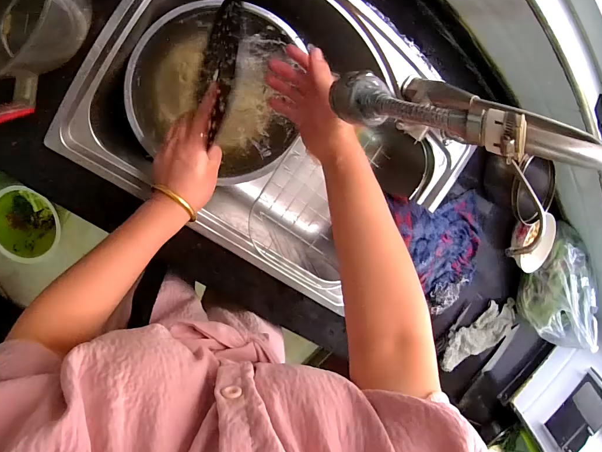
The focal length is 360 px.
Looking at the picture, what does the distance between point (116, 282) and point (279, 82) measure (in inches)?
12.65

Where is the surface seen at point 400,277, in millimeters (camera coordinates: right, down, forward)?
(101, 48, 345)

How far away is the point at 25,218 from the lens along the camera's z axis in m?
0.905

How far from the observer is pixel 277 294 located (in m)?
0.602

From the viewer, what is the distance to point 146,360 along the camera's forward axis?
0.227 m

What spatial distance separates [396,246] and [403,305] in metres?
0.059

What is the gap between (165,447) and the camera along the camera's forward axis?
17.3 centimetres

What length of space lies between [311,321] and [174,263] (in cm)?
26.4

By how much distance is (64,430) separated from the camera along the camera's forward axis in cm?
13.1

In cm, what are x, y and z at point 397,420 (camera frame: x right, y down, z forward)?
(8.0, 13.6, 22.9)

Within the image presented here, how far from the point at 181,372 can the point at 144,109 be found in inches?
16.81

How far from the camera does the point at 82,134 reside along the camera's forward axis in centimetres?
40.0

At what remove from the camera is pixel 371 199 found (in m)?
0.373

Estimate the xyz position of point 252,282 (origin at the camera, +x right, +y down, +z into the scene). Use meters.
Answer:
(-0.080, 0.093, 0.588)

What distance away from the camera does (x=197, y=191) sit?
1.272 ft

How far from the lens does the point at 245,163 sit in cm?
59.1
